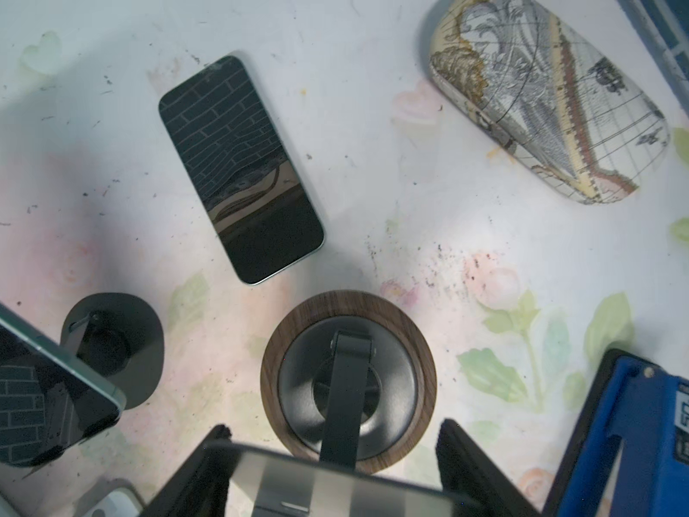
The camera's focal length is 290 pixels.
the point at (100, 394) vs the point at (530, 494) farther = point at (530, 494)
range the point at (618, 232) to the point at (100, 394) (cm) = 34.1
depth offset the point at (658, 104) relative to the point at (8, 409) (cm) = 8.6
